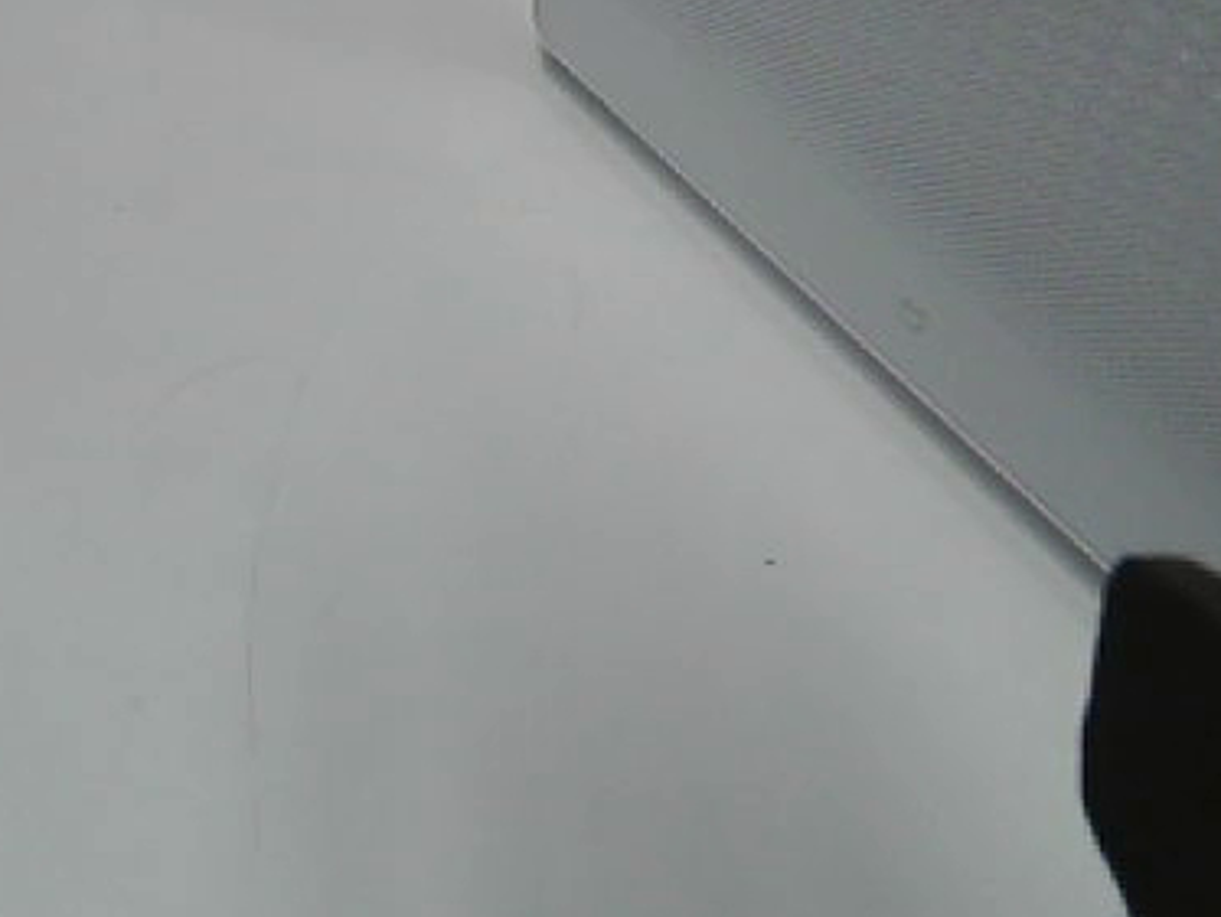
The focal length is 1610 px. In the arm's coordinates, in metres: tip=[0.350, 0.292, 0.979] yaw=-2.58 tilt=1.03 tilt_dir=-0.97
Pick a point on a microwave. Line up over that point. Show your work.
Microwave: at (1062, 44)
Going straight down, the gripper lands: below the picture
Gap right in the picture ≈ 0.121 m
Gap up in the picture ≈ 0.215 m
Picture right, in the arm's axes = (cos(yaw), sin(yaw)) = (cos(-2.58), sin(-2.58)) = (-0.846, -0.533)
Picture up, in the arm's axes = (-sin(yaw), cos(yaw)) = (0.533, -0.846)
Move = gap right * picture right + gap up * picture up = 0.121 * (-0.846, -0.533) + 0.215 * (0.533, -0.846) = (0.012, -0.246) m
New position = tip + move = (0.350, 0.292) + (0.012, -0.246) = (0.362, 0.046) m
Length of the move = sqrt(0.012^2 + (-0.246)^2) = 0.246 m
Lined up to begin with (within 0.02 m)? 0.246 >= 0.02, so no
